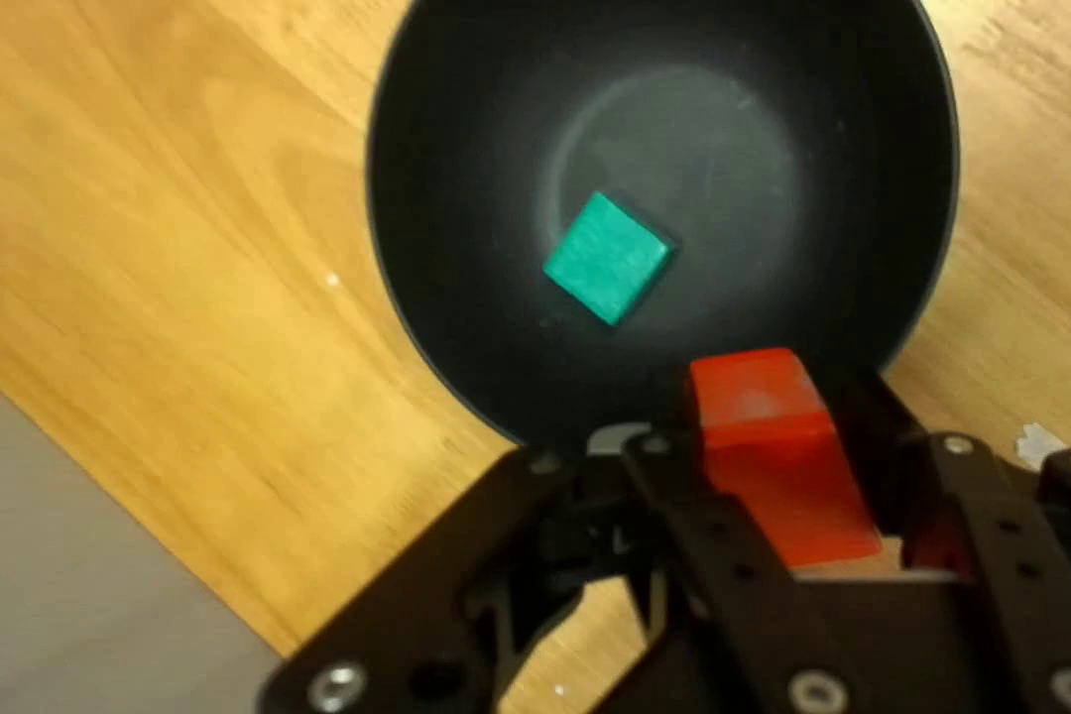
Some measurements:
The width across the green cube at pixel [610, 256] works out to 3.6 cm.
